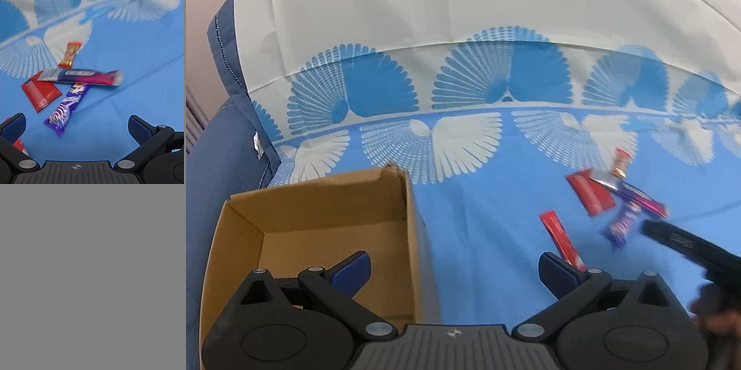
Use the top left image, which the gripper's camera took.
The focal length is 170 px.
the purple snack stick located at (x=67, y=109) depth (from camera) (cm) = 25.4
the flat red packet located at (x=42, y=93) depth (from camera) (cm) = 29.5
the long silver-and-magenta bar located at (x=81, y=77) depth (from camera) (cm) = 28.6
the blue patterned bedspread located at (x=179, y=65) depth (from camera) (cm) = 25.9
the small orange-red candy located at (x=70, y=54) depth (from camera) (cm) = 33.4
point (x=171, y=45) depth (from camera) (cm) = 28.6
